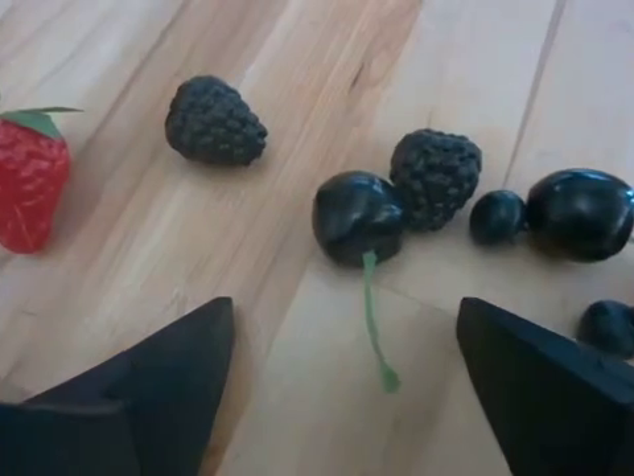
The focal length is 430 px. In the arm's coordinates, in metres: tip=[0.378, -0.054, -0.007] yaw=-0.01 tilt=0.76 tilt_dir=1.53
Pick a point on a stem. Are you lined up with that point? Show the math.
Stem: pixel (369, 258)
Where the gripper would land if lowered straight down: (352, 319)
Error right in the picture ~ 0.003 m
Error up in the picture ~ 0.012 m
Picture right, in the arm's axes = (cos(yaw), sin(yaw)) = (cos(-0.01), sin(-0.01)) = (1.000, -0.010)
Picture up, in the arm's axes = (-sin(yaw), cos(yaw)) = (0.010, 1.000)
Move = error right * picture right + error up * picture up = 0.003 * (1.000, -0.010) + 0.012 * (0.010, 1.000) = (0.003, 0.012) m
Target = tip + move = (0.378, -0.054) + (0.003, 0.012) = (0.381, -0.042) m
Distance to move = sqrt(0.003**2 + 0.012**2) = 0.012 m
Lined up (within 0.02 m)? 0.012 < 0.02, so yes
